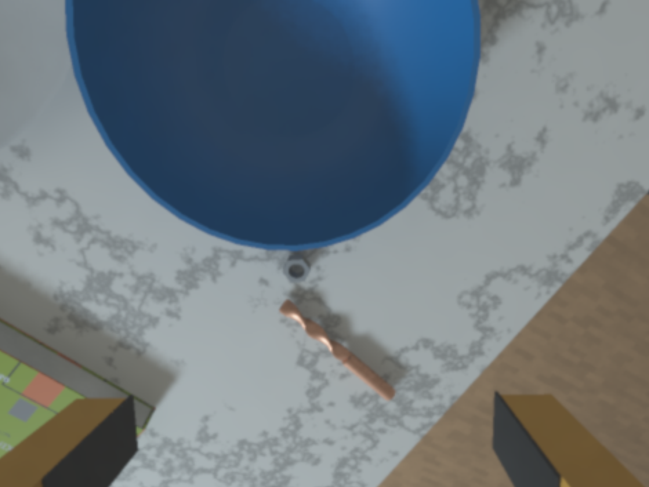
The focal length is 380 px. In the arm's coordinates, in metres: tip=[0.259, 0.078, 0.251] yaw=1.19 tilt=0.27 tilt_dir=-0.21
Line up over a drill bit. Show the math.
Drill bit: at (340, 352)
Going straight down, the gripper lands at: (320, 225)
Error right in the image ~ 0.010 m
Error up in the image ~ -0.095 m
Image right, in the arm's axes = (cos(yaw), sin(yaw)) = (cos(1.19), sin(1.19)) = (0.372, 0.928)
Image up, in the arm's axes = (-sin(yaw), cos(yaw)) = (-0.928, 0.372)
Move = error right * image right + error up * image up = 0.010 * (0.372, 0.928) + (-0.095) * (-0.928, 0.372) = (0.092, -0.026) m
Target = tip + move = (0.259, 0.078) + (0.092, -0.026) = (0.351, 0.052) m
Distance to move = sqrt(0.092**2 + (-0.026)**2) = 0.096 m
Lined up to begin with (within 0.02 m)? 0.096 >= 0.02, so no
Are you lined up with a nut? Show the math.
Nut: at (297, 275)
Going straight down, the gripper lands at: (320, 225)
Error right in the image ~ -0.017 m
Error up in the image ~ -0.034 m
Image right, in the arm's axes = (cos(yaw), sin(yaw)) = (cos(1.19), sin(1.19)) = (0.372, 0.928)
Image up, in the arm's axes = (-sin(yaw), cos(yaw)) = (-0.928, 0.372)
Move = error right * image right + error up * image up = -0.017 * (0.372, 0.928) + (-0.034) * (-0.928, 0.372) = (0.025, -0.028) m
Target = tip + move = (0.259, 0.078) + (0.025, -0.028) = (0.284, 0.050) m
Distance to move = sqrt(0.025**2 + (-0.028)**2) = 0.038 m
Lined up (within 0.02 m)? 0.038 >= 0.02, so no
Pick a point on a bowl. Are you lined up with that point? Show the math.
Bowl: at (276, 93)
Going straight down, the gripper lands at: (320, 225)
Error right in the image ~ -0.022 m
Error up in the image ~ 0.081 m
Image right, in the arm's axes = (cos(yaw), sin(yaw)) = (cos(1.19), sin(1.19)) = (0.372, 0.928)
Image up, in the arm's axes = (-sin(yaw), cos(yaw)) = (-0.928, 0.372)
Move = error right * image right + error up * image up = -0.022 * (0.372, 0.928) + 0.081 * (-0.928, 0.372) = (-0.083, 0.010) m
Target = tip + move = (0.259, 0.078) + (-0.083, 0.010) = (0.176, 0.088) m
Distance to move = sqrt((-0.083)**2 + 0.010**2) = 0.084 m
Lined up (within 0.02 m)? 0.084 >= 0.02, so no
